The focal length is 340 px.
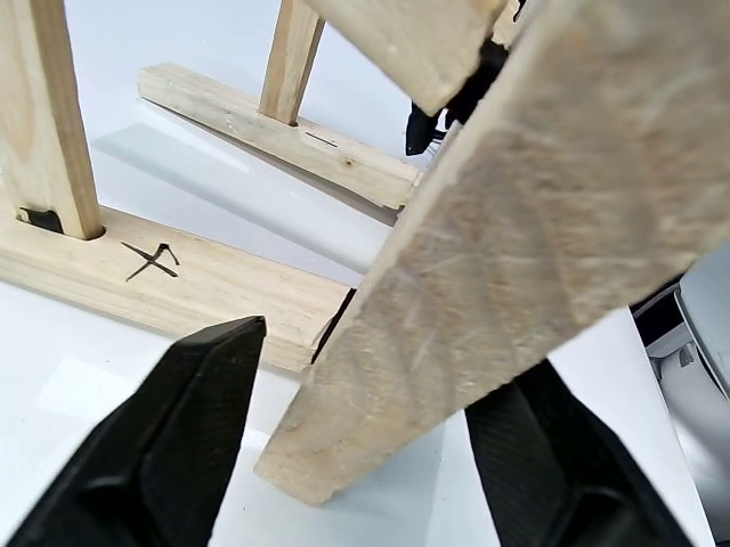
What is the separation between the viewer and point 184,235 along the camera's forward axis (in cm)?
14.8

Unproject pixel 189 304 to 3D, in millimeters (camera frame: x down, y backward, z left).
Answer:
(2, -126, 64)

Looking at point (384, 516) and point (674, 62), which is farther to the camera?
point (384, 516)

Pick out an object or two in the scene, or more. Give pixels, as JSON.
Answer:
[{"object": "board", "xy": [537, 229]}]

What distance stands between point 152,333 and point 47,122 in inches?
2.92

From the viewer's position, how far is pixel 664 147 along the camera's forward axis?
1.58 inches

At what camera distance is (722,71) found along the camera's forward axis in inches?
1.37

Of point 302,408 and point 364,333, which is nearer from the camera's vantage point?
point 364,333

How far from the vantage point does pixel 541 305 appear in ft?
0.185

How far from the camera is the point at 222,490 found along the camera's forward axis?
0.241 feet

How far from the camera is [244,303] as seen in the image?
0.133 meters

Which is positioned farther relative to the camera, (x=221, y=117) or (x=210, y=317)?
(x=221, y=117)

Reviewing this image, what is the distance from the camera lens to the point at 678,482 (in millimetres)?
178

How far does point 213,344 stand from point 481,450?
0.194ft

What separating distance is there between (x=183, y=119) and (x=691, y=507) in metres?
0.387

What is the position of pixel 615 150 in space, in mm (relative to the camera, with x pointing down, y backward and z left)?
(-18, -42, -30)

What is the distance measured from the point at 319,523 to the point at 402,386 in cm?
7.2

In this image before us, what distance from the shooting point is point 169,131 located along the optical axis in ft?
0.780
